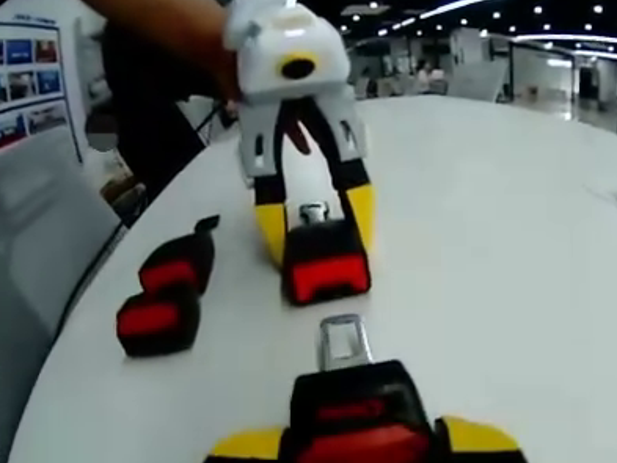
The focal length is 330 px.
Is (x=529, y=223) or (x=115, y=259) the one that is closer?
(x=529, y=223)

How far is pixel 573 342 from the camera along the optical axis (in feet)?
0.411

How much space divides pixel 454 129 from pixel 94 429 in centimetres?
74.7

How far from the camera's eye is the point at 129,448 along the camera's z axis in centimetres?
12.1

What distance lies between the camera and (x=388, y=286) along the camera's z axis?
0.660 ft

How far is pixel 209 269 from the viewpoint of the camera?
0.805ft

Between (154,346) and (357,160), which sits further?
(357,160)

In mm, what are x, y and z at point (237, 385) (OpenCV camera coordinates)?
(-37, 75, 151)

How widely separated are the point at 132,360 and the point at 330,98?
227 mm

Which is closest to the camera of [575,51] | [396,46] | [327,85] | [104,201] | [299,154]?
[327,85]

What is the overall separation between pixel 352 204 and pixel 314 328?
0.094 m

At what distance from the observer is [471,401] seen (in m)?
0.116

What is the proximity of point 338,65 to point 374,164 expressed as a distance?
271mm

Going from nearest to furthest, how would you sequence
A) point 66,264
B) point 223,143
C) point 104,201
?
point 66,264, point 104,201, point 223,143

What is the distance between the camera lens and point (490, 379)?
0.405 feet

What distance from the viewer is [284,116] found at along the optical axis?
249mm

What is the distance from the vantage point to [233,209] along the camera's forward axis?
0.384 m

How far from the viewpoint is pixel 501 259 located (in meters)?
0.204

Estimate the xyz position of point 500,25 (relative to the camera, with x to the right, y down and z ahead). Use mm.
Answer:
(3240, -3953, 4473)

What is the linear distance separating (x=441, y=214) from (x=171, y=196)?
1.349 feet

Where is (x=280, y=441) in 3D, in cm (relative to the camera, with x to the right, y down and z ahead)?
(-1.0, 6.3, 8.7)

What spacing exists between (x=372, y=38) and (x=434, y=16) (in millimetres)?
1254

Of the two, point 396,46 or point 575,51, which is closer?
point 575,51
